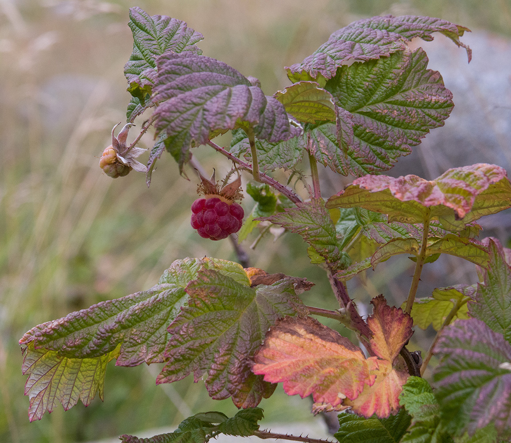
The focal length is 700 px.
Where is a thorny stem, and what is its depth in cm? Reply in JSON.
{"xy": [419, 265], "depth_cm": 19.2}
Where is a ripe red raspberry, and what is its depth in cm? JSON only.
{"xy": [217, 210], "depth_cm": 21.0}
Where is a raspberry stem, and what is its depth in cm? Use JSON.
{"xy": [261, 175], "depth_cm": 19.8}
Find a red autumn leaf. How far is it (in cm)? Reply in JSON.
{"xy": [339, 363], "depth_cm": 17.6}
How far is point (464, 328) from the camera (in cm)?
15.5
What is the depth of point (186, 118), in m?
0.16
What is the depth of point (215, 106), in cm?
16.4
